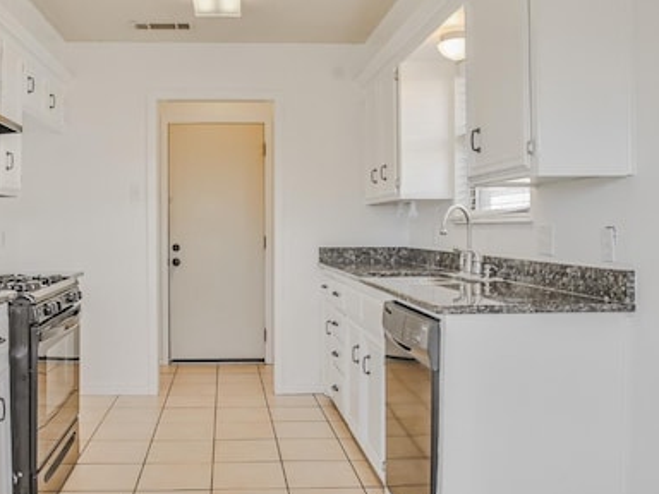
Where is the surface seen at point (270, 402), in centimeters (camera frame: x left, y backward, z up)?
(40, -426, -103)

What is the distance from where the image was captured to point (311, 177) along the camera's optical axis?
4.49m

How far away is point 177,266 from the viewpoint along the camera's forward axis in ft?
17.6

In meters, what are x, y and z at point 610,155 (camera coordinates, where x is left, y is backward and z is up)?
(-0.87, -2.10, 0.29)

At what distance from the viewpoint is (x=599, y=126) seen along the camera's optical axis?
6.87 ft

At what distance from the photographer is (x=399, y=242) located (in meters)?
4.55

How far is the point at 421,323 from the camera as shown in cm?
215

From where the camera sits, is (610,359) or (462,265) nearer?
(610,359)

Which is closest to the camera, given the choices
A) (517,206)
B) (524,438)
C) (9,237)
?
(524,438)

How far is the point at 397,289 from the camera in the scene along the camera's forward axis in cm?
259

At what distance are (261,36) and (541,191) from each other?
238 centimetres

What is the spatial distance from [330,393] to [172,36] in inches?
101

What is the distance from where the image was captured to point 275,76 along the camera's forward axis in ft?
14.5

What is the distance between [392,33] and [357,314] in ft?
5.95

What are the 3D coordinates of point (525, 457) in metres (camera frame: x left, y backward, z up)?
(-0.60, -2.09, -0.65)

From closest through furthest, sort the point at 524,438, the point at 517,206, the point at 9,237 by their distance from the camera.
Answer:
the point at 524,438 → the point at 517,206 → the point at 9,237

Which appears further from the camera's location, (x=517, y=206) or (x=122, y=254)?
(x=122, y=254)

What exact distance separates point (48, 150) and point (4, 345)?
2.35m

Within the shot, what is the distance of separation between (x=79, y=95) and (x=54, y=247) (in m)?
1.07

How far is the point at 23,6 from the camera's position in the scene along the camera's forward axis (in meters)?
3.41

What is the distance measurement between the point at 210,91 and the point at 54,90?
105 cm

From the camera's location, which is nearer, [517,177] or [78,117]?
[517,177]

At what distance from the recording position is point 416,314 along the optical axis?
7.40 ft
